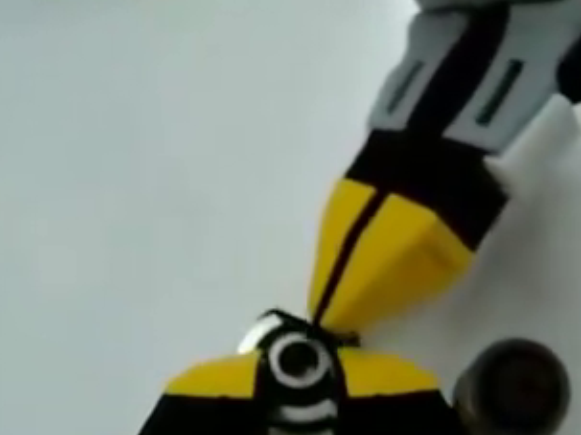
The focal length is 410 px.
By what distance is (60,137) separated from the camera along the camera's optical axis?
0.791 feet

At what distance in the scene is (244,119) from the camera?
24.1cm

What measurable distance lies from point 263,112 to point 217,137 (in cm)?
3.4

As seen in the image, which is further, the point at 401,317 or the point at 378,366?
the point at 401,317

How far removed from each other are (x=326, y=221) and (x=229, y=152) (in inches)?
4.10

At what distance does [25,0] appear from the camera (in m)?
0.502

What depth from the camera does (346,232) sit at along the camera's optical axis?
0.125 meters

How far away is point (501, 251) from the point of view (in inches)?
6.70

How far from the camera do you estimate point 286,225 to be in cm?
18.7

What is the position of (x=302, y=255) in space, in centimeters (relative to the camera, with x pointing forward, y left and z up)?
(17.6, -0.5, -1.7)

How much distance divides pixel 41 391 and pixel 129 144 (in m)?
0.152

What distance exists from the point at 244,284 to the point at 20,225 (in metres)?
0.134

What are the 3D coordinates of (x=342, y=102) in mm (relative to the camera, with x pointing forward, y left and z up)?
(248, -33, 72)

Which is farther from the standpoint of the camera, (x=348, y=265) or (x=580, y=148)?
(x=580, y=148)

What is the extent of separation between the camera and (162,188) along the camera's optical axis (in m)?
0.206

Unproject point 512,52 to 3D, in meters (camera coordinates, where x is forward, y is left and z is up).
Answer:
(0.101, -0.066, 0.047)

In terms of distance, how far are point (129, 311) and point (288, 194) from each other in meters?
0.093

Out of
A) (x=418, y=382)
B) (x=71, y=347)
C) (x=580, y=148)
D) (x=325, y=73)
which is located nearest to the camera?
(x=418, y=382)

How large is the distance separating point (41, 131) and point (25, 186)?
5.8 centimetres

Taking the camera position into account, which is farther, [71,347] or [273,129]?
[273,129]

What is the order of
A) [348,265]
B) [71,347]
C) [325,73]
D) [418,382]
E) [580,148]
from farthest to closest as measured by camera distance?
[325,73], [580,148], [71,347], [348,265], [418,382]

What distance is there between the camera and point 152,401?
0.444ft

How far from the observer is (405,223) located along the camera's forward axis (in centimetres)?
10.9
